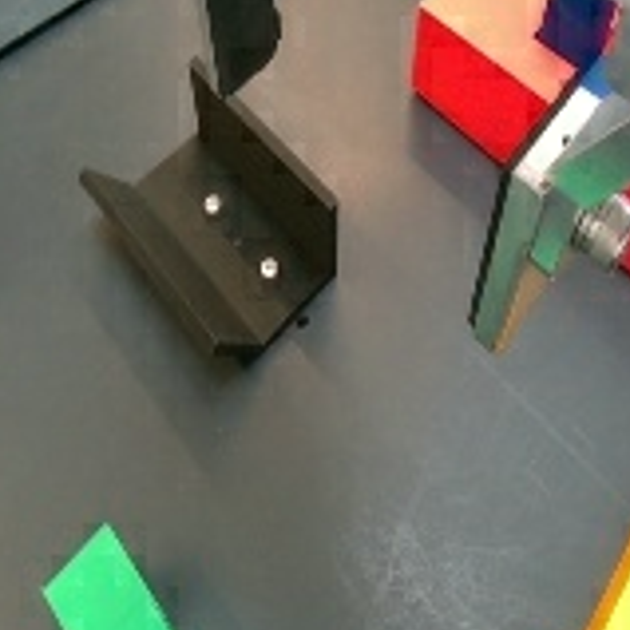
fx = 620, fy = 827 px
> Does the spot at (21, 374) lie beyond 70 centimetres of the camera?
No
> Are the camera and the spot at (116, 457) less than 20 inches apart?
Yes
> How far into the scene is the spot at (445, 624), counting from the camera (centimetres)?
27.9 centimetres
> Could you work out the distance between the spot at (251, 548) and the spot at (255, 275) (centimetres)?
11.6 centimetres
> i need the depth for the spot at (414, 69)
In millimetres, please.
410 millimetres
